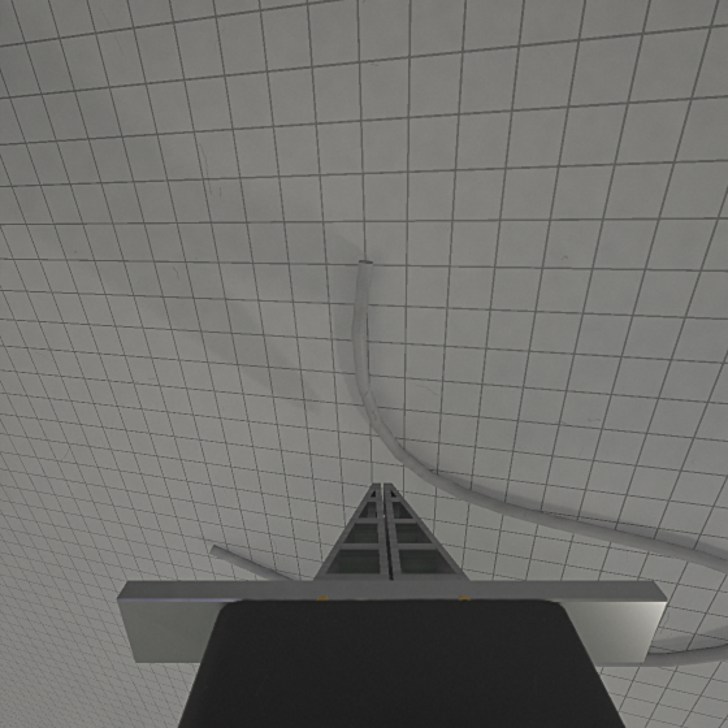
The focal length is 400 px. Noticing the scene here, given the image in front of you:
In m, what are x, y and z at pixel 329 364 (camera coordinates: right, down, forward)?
(-0.013, 0.000, 0.151)

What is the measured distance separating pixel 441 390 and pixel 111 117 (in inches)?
5.66

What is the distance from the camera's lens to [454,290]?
0.420 feet

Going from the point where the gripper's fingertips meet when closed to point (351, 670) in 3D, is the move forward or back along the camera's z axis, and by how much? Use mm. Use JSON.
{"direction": "back", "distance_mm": 69}

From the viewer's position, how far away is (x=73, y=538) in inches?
9.79

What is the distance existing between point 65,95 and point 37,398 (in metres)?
0.142

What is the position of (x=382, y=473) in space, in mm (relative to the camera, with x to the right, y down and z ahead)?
(8, 46, 168)

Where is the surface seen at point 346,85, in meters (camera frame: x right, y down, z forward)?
(-0.005, -0.078, 0.111)

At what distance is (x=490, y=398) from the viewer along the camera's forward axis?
141 mm

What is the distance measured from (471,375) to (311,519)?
0.107 meters

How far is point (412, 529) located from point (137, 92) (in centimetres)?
16.2

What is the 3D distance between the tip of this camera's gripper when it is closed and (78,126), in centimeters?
16.5

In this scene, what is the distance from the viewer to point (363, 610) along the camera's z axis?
9.1cm

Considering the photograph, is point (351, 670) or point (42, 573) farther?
point (42, 573)

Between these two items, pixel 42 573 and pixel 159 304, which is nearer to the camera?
pixel 159 304

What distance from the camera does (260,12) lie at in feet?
0.355

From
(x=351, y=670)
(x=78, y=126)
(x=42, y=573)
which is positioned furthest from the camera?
(x=42, y=573)

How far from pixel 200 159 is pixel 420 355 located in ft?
0.320

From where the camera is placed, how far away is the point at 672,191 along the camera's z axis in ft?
0.341

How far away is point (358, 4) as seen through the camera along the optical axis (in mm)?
103

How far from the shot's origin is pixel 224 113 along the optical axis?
12.1cm

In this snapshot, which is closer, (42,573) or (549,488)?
(549,488)

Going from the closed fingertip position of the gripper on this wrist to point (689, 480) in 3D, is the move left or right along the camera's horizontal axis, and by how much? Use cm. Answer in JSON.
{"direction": "right", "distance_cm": 10.6}

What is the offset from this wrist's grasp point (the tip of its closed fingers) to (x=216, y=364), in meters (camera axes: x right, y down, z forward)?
(-0.067, -0.048, 0.015)

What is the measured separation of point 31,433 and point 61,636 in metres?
0.217

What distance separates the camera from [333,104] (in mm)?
114

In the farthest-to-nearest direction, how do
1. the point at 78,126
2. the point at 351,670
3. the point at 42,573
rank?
1. the point at 42,573
2. the point at 78,126
3. the point at 351,670
